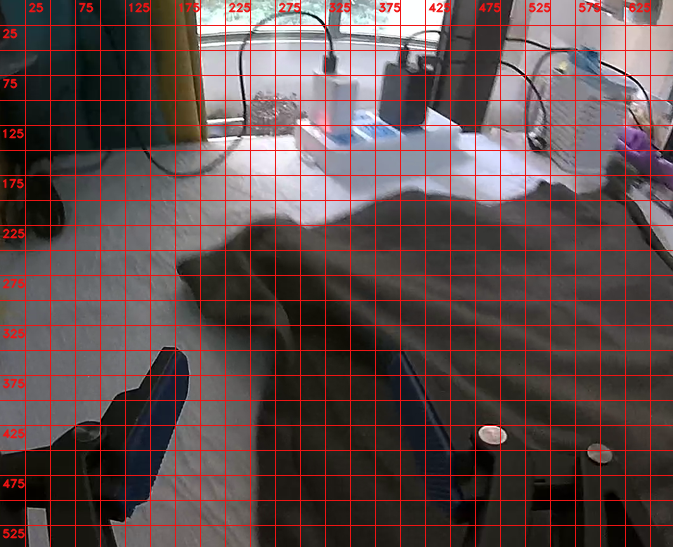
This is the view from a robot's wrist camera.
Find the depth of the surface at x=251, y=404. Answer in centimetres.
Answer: 19.4 cm.
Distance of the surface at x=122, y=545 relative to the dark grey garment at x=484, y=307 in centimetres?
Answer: 25.8 cm.
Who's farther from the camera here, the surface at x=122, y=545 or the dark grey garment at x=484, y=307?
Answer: The dark grey garment at x=484, y=307.
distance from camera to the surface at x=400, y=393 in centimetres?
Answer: 10.7 cm.
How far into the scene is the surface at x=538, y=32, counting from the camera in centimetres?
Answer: 178.7 cm.
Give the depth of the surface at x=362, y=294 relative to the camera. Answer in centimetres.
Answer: 22.9 cm.
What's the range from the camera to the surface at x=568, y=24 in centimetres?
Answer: 176.1 cm.
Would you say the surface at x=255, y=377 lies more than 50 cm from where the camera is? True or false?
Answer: False.
